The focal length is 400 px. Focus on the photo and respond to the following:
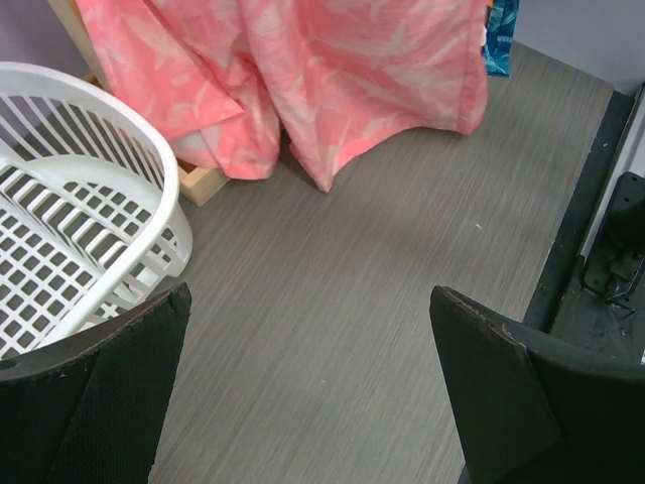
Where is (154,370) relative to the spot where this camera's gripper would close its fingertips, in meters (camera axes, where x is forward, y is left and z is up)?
(-0.034, 0.046, -0.019)

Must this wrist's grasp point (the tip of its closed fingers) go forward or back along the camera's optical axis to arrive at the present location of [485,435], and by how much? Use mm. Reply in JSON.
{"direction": "back", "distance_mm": 45}

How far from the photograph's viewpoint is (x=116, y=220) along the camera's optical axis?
0.505 meters

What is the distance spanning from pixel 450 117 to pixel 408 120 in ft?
0.185

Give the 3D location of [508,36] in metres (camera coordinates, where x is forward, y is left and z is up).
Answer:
(0.619, -0.293, 0.328)

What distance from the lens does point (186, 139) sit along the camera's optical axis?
1.520 ft

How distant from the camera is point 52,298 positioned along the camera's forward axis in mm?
462

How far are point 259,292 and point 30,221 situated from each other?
0.303m

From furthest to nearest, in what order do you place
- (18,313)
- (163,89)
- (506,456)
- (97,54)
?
(18,313) > (163,89) > (97,54) > (506,456)

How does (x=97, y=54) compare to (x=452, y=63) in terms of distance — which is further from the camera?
(x=452, y=63)

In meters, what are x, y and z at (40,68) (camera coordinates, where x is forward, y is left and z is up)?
(0.394, 0.285, 0.177)

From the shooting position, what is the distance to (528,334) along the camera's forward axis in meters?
0.097

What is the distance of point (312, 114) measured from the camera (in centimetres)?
46.4

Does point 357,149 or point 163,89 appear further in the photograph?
point 357,149

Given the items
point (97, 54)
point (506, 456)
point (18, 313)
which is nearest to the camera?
point (506, 456)

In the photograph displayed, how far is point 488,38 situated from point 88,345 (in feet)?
2.366

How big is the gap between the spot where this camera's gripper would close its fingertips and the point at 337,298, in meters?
0.339

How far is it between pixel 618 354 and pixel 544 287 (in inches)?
4.26

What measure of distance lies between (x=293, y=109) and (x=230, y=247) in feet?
0.615

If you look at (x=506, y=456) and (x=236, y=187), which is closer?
(x=506, y=456)

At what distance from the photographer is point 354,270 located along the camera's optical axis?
49.8 centimetres

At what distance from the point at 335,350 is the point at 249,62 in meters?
0.338

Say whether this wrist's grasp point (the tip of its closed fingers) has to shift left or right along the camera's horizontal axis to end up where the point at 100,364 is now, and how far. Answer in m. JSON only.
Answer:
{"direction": "left", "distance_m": 0.046}

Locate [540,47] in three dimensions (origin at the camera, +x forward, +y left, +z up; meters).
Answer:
(0.655, -0.364, 0.329)

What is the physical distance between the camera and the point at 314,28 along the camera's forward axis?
41.6cm

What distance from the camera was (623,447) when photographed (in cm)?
6.1

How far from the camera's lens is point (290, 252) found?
0.503m
